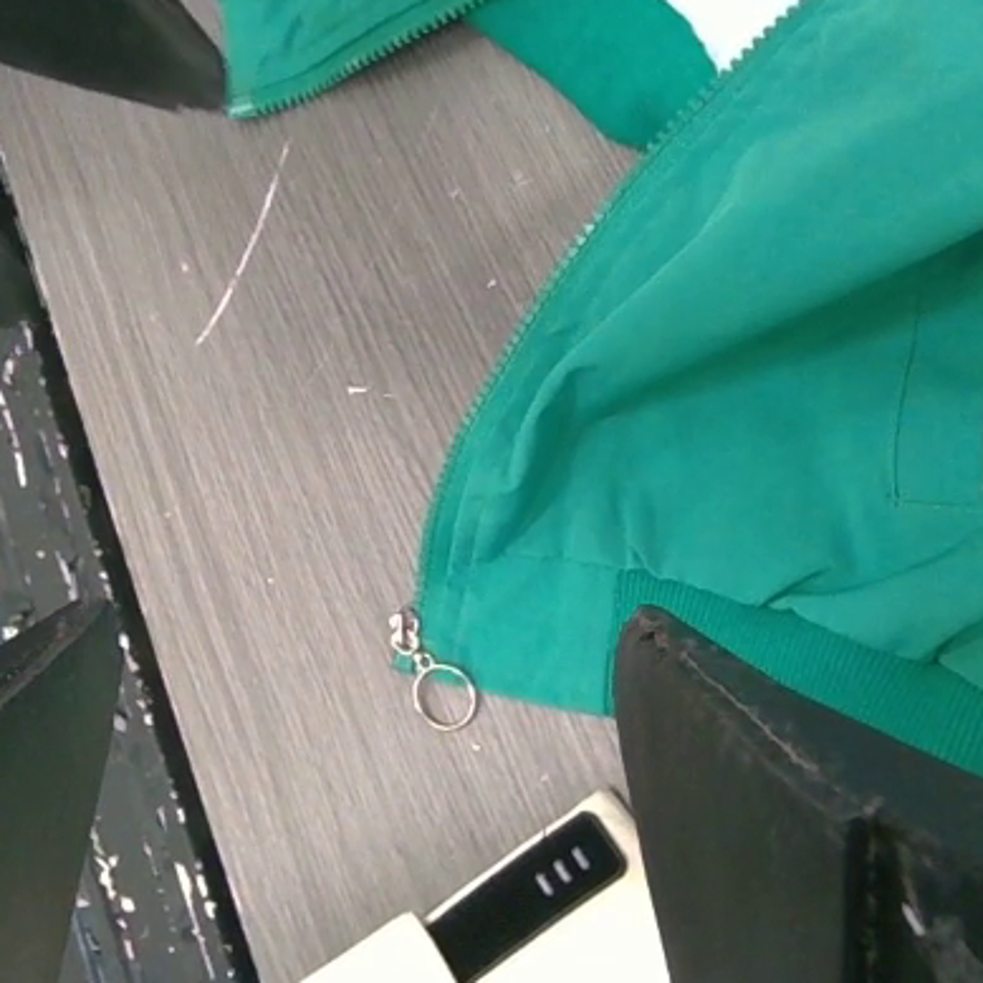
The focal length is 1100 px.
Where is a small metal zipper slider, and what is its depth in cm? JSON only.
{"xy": [405, 633], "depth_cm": 34.8}
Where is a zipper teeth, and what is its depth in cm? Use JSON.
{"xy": [703, 102], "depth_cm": 26.0}
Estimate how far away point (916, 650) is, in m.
0.25
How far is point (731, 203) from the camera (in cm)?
23.7
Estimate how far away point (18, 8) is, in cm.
22.7
